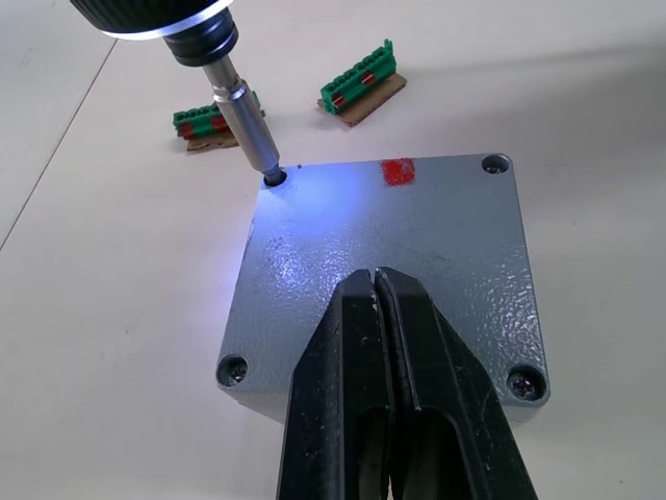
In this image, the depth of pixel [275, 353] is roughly 3.9 in.
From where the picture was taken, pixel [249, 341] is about 4.0 in away.
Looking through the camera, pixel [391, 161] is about 5.0 in away.
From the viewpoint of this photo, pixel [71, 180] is 9.3 in away.
